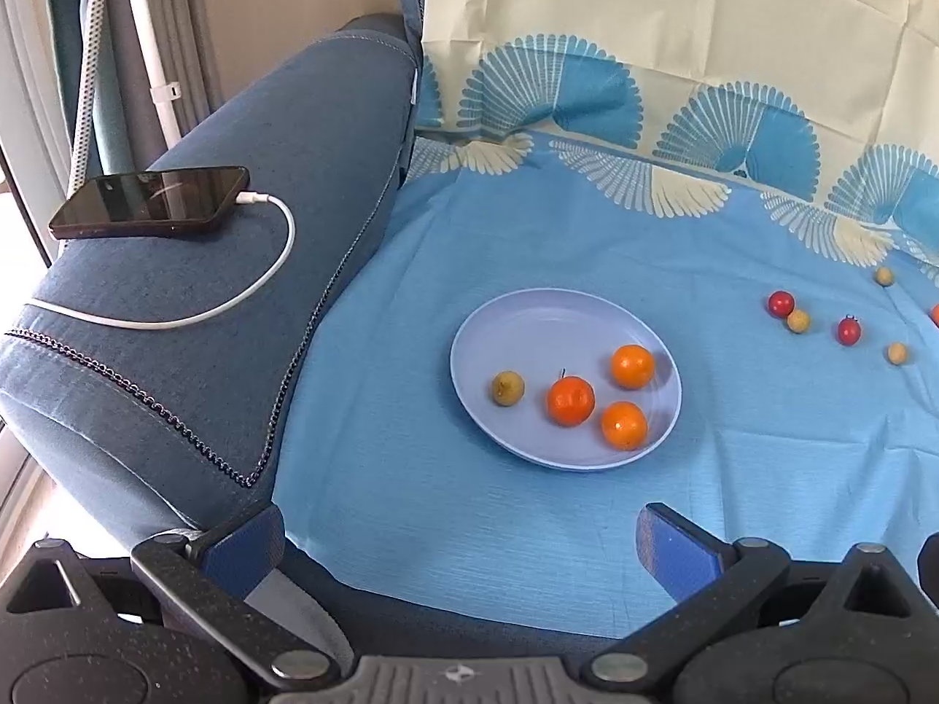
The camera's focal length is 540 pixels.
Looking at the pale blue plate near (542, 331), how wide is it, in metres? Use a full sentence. The real-world width of the pale blue plate near (542, 331) is close to 0.191 metres.
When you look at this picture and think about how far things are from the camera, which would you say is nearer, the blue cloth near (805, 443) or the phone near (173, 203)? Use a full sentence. Of the two, the blue cloth near (805, 443) and the phone near (173, 203), the one nearest the camera is the phone.
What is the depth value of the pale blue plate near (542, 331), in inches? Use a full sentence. The pale blue plate near (542, 331) sits 18.7 inches from the camera.
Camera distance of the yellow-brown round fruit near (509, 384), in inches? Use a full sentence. The yellow-brown round fruit near (509, 384) appears at a camera distance of 16.4 inches.
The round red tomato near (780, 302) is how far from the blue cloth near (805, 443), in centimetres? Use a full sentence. distance from the blue cloth near (805, 443) to the round red tomato near (780, 302) is roughly 17.4 centimetres
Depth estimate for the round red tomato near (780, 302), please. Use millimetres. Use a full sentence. In camera coordinates, the round red tomato near (780, 302) has a depth of 508 millimetres.
